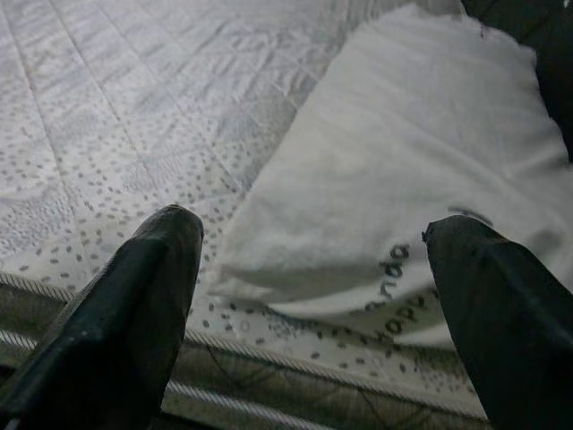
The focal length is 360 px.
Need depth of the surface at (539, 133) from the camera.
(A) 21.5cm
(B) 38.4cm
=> B
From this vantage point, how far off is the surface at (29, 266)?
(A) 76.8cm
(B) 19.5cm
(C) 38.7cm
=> C
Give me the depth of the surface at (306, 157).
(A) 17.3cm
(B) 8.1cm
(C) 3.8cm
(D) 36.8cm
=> D
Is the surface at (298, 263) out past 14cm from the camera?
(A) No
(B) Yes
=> B
